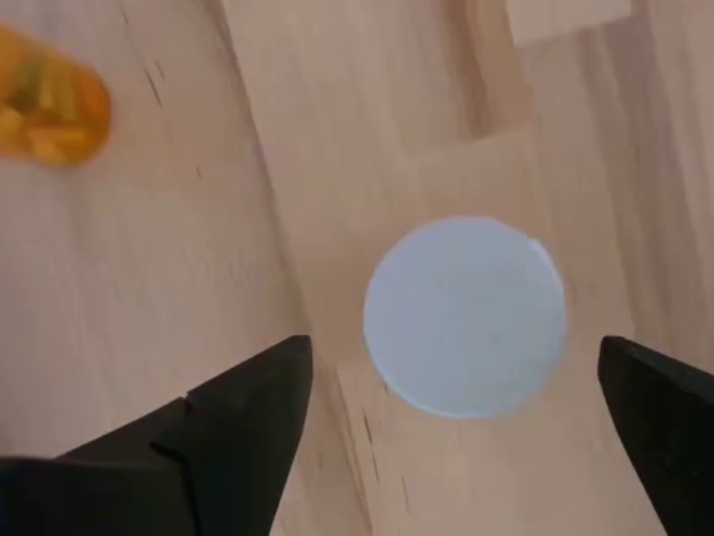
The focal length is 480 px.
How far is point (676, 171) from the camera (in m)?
0.165
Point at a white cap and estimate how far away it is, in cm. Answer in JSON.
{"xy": [464, 310], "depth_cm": 10.5}
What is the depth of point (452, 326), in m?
0.105
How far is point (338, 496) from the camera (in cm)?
18.0
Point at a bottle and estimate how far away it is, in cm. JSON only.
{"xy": [27, 110], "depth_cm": 13.9}
